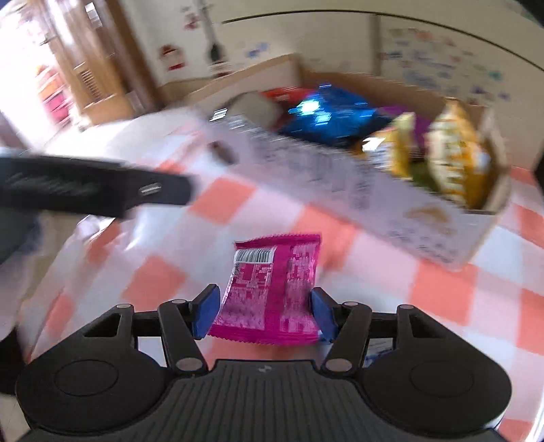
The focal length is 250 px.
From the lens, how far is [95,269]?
23.6cm

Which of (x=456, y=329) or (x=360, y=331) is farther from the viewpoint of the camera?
(x=456, y=329)

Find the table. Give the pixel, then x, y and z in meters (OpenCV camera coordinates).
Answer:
[163, 279], at (-0.089, 0.041, 0.210)

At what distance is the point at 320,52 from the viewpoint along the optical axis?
0.281 meters

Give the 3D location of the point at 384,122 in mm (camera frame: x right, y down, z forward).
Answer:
(107, -97, 192)

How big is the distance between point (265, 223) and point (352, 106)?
13.1 cm

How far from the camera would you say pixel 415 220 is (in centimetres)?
14.7

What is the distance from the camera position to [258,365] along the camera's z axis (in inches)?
2.25

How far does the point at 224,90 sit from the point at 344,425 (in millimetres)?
296

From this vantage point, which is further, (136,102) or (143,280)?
(136,102)

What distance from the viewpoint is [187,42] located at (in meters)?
0.900

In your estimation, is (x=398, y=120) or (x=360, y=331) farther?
(x=398, y=120)

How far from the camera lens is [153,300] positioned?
0.199 meters

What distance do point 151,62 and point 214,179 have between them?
129.5 cm

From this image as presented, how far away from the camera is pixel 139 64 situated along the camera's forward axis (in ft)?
3.307

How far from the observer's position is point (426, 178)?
17.9 cm

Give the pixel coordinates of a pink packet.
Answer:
(272, 289)

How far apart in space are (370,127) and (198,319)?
201mm

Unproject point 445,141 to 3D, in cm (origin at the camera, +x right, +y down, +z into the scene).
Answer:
(11.6, -5.8, 12.5)
